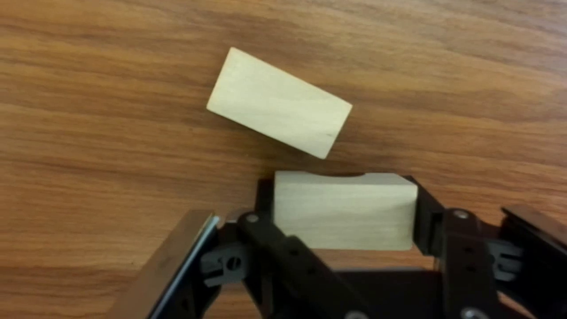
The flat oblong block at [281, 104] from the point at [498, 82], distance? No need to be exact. 12 centimeters
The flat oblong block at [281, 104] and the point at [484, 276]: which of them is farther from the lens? The flat oblong block at [281, 104]
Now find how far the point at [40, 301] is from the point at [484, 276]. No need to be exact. 23 centimeters
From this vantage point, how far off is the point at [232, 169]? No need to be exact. 18 centimeters
